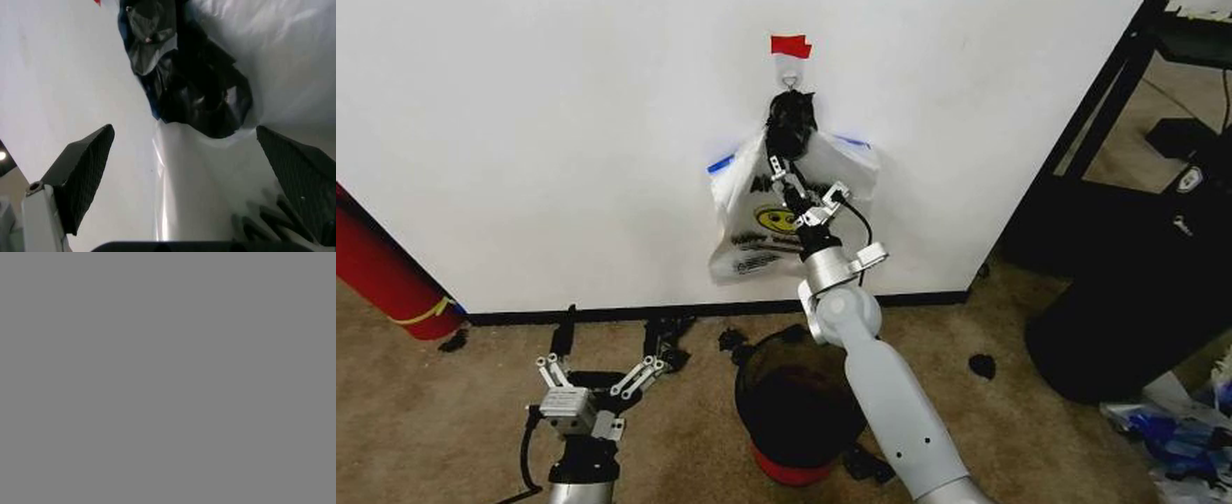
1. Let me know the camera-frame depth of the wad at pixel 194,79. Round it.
~5 inches
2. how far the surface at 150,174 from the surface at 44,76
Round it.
~10 inches
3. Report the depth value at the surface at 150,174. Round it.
~9 inches
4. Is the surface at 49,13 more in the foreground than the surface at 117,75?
no
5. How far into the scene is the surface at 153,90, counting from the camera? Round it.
~6 inches
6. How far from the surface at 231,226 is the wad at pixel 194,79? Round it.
~4 inches
